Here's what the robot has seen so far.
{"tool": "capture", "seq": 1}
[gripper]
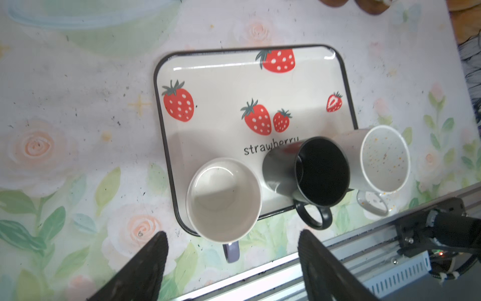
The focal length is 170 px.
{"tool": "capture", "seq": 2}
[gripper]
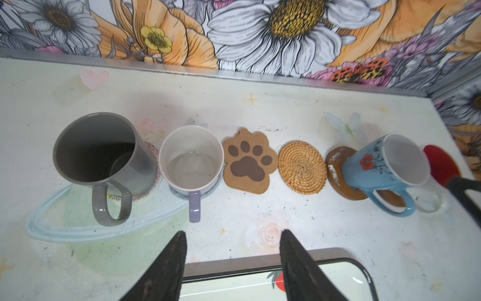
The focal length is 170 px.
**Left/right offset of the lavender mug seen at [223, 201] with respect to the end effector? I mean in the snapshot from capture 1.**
left 0.6 in

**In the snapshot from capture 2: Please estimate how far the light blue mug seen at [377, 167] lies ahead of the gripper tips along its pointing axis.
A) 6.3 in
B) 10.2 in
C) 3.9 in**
A) 6.3 in

